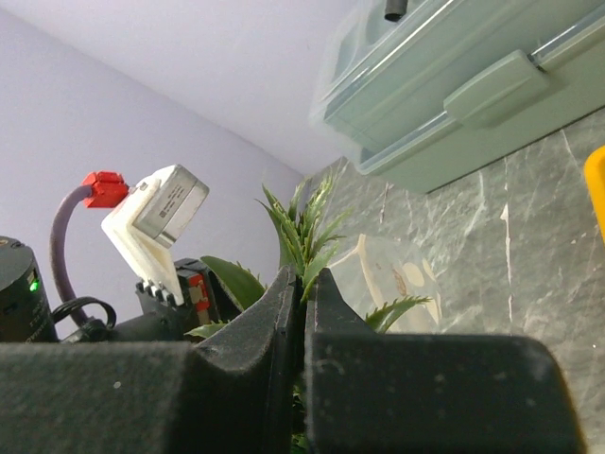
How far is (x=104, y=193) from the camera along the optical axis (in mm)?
239

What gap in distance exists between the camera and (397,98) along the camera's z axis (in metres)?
0.458

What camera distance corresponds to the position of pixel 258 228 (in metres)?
0.893

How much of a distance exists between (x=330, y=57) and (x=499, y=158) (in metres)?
0.264

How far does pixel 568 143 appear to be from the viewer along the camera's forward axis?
42.9 centimetres

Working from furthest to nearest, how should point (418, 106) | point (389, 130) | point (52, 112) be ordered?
point (52, 112)
point (389, 130)
point (418, 106)

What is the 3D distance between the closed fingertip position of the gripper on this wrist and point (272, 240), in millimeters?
758

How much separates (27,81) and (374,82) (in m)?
0.628

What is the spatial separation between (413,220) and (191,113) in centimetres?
54.7

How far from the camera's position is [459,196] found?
53.9 cm

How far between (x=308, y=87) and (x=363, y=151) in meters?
0.267

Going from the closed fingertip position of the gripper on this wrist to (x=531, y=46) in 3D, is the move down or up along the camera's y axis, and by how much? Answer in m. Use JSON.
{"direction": "up", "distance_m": 0.187}

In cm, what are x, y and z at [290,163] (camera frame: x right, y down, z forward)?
(-2.7, -15.2, 98.0)

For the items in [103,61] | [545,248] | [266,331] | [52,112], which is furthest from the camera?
[103,61]

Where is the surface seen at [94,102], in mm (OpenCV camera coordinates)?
(-387, -231, 779)

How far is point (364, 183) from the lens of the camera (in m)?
0.766

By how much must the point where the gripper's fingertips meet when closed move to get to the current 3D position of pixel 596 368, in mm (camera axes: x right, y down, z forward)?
(240, 98, 173)

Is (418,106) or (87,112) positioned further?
(87,112)

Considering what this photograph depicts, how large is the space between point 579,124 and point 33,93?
831 millimetres

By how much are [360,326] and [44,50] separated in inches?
35.08

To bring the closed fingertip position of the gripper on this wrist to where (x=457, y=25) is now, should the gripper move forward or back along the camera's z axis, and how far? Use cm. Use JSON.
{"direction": "forward", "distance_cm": 22.3}

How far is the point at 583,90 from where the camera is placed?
388 mm

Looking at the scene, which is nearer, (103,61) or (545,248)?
(545,248)

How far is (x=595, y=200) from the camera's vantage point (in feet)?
1.040

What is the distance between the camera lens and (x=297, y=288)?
4.75 inches

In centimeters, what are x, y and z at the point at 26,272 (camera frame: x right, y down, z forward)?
(-11.1, 1.9, 17.1)

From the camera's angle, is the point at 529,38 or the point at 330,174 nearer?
the point at 529,38
